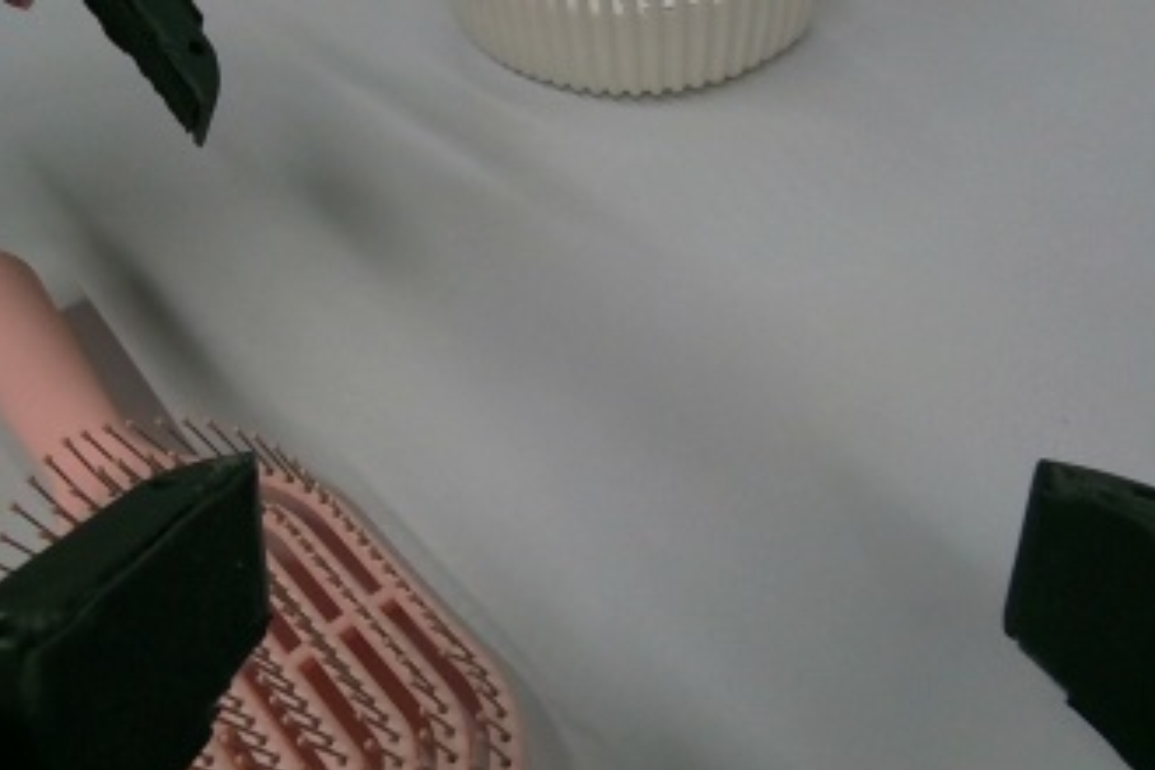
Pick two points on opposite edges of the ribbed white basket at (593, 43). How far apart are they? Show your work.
Actual size ≈ 10.8 cm
Edges: (481, 47), (785, 47)
Size in pixels = 785 − 481 = 304 px
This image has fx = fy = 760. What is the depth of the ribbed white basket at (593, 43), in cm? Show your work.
Distance = focal length × actual size ÷ size in pixels = 760 × 10.8 ÷ 304 = 27.0 cm
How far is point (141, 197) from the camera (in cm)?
26.7
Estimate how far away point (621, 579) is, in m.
0.164
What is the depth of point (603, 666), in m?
0.154
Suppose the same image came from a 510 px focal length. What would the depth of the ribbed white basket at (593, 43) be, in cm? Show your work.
Distance = focal length × actual size ÷ size in pixels = 510 × 10.8 ÷ 304 = 18.1 cm
